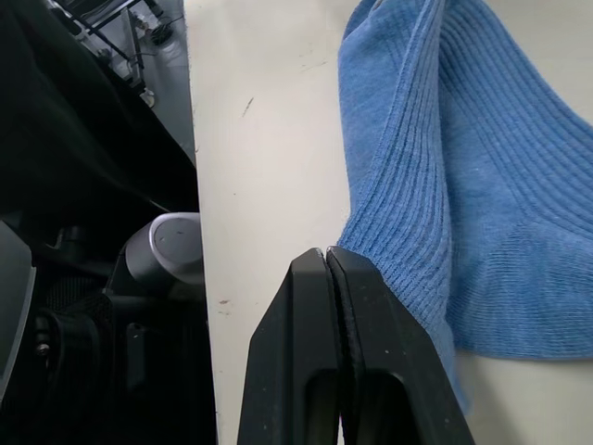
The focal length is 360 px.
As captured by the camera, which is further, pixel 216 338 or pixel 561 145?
pixel 216 338

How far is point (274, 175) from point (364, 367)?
0.520 ft

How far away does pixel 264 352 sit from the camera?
6.3 cm

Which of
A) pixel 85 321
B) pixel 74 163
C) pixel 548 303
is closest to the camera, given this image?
pixel 548 303

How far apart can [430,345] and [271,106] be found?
201 mm

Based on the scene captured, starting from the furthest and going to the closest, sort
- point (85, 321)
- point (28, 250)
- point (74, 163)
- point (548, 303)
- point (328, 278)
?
point (74, 163), point (85, 321), point (28, 250), point (548, 303), point (328, 278)

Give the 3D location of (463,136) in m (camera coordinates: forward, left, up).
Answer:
(0.150, -0.070, 0.036)

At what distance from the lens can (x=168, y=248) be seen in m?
0.351

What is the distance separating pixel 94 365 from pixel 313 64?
0.251 meters

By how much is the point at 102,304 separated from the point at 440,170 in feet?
0.909

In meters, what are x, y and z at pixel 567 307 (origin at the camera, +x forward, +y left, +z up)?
(0.109, -0.083, -0.026)

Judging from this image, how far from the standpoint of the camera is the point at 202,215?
21.7 cm

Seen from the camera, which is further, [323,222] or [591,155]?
[323,222]

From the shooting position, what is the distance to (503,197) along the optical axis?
13.1 centimetres

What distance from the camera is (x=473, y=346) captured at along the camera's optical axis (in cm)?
11.9

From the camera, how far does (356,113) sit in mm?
167

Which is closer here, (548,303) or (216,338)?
(548,303)

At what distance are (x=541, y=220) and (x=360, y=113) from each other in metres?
0.084

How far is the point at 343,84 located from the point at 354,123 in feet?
0.090

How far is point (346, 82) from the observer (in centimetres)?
17.7

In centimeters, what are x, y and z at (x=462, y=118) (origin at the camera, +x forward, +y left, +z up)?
(15.4, -7.1, 4.5)

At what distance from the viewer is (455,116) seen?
0.512 feet

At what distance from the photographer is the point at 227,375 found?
0.165 meters
